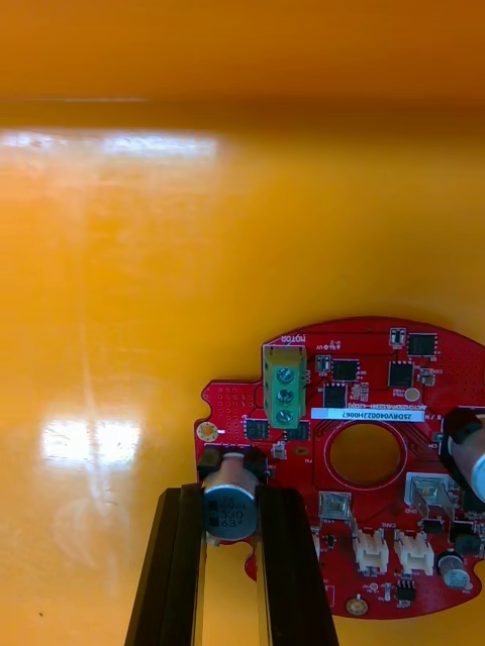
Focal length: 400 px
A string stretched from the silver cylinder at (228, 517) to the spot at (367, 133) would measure 4 in.
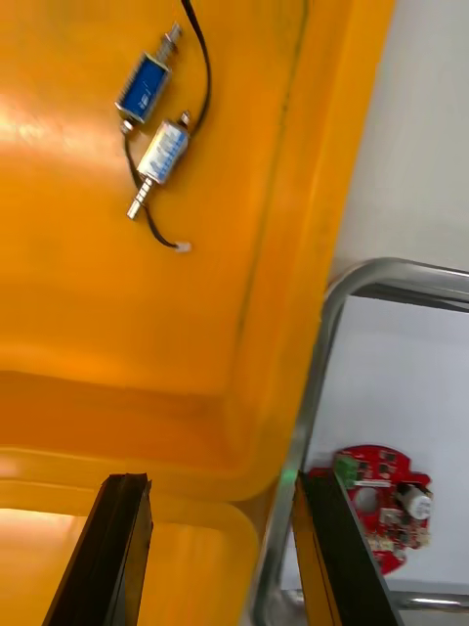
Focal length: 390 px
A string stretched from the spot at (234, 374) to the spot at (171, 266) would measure 3 in.
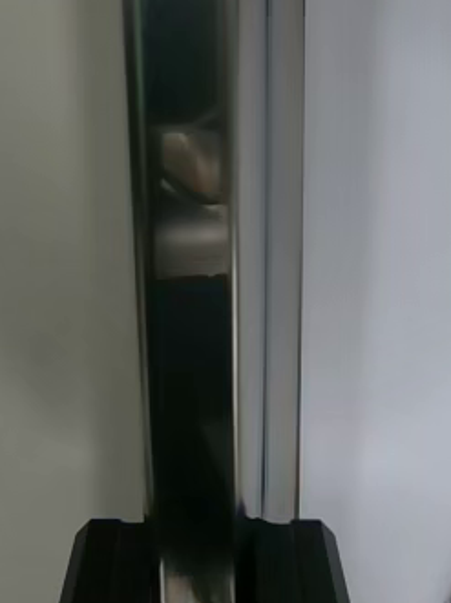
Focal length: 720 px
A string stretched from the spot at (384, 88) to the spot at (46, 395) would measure 3 in.
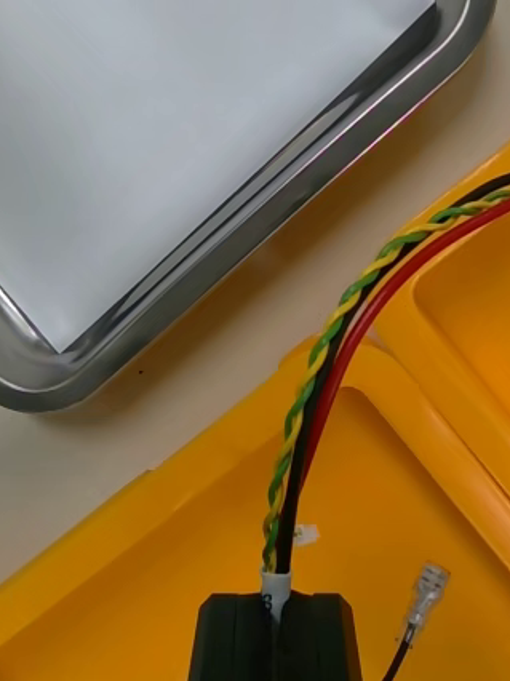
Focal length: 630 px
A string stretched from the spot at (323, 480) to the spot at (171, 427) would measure 3 in.
